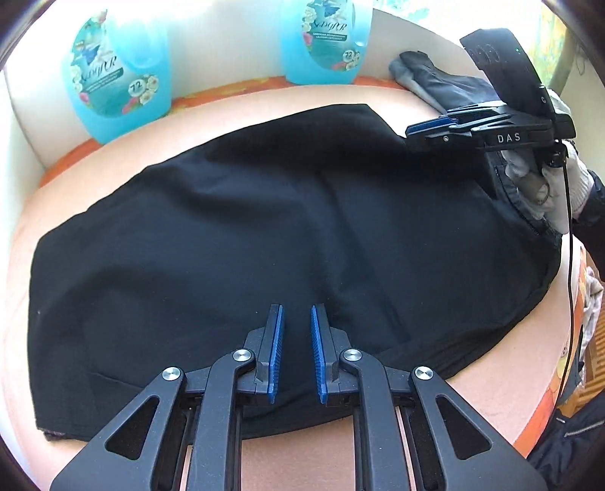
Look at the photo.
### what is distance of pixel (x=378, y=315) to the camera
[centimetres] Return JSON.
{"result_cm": 12.9}

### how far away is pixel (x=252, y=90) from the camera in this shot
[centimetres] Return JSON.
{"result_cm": 30.9}

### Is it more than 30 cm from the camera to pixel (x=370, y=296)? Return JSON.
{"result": false}

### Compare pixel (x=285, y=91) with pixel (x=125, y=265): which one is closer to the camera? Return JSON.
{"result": "pixel (x=125, y=265)"}

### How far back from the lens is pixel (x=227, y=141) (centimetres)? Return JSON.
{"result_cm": 18.2}

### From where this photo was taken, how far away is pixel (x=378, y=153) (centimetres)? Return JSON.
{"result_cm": 19.2}

